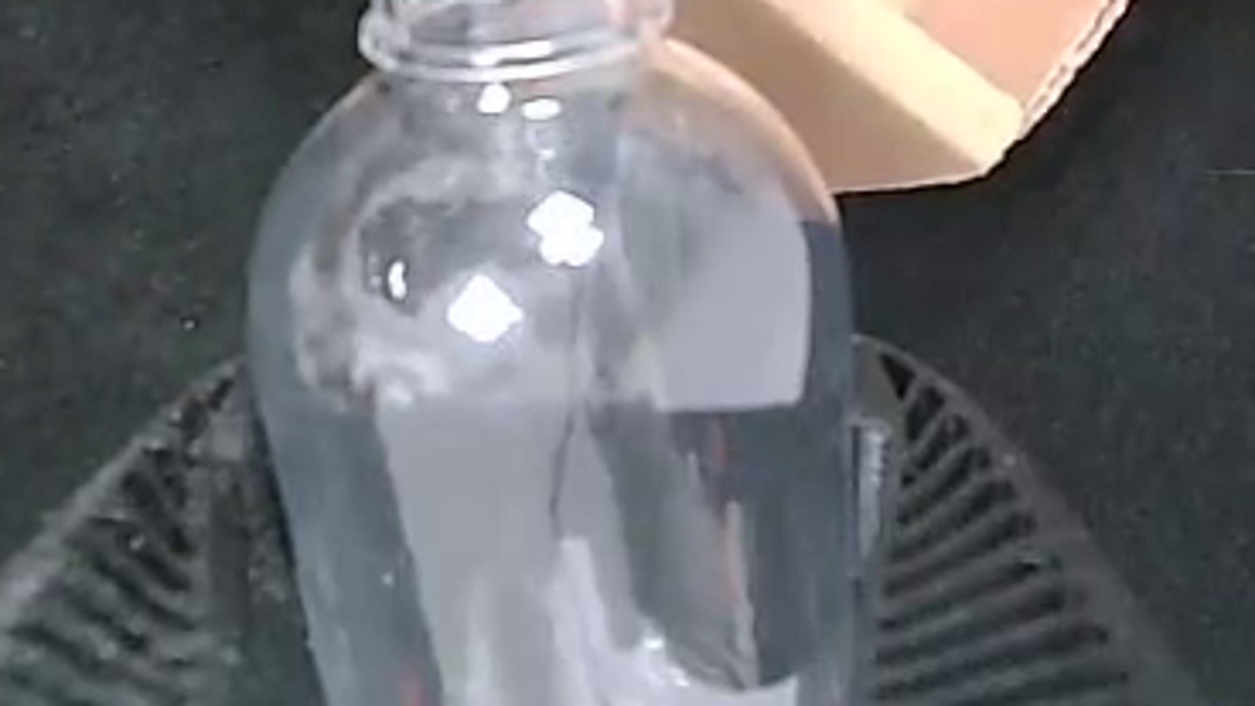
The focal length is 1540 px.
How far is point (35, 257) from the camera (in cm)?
17.3
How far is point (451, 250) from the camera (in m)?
0.106
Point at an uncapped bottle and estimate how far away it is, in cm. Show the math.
Location: (533, 257)
Opposite edges: (264, 426), (857, 426)
Apparent size = 857 - 264 = 593 px
True size ≈ 4.4 cm
Depth = focal length * true size / apparent size = 1540 * 4.4 / 593 = 11.4 cm
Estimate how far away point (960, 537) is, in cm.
10.7
